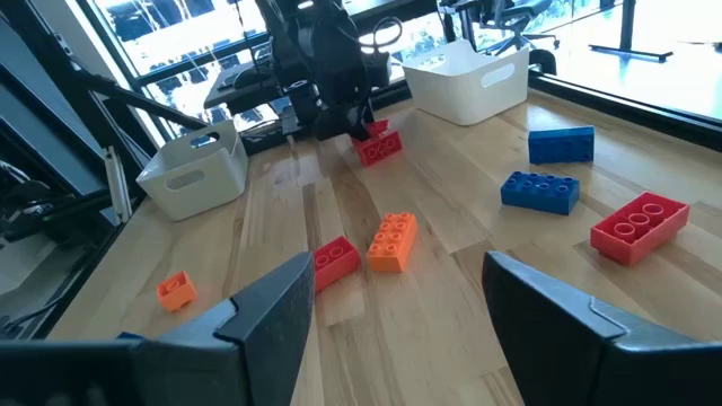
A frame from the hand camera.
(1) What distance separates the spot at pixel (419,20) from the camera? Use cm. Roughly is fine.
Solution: ~113cm
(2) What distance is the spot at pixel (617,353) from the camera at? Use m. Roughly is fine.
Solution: ~0.06m
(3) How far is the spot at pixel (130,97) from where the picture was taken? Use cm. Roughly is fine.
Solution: ~64cm
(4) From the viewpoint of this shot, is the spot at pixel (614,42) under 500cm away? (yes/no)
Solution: Yes
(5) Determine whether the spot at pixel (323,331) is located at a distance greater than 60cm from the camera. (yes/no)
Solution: No
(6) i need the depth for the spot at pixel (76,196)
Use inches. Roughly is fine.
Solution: ~30in
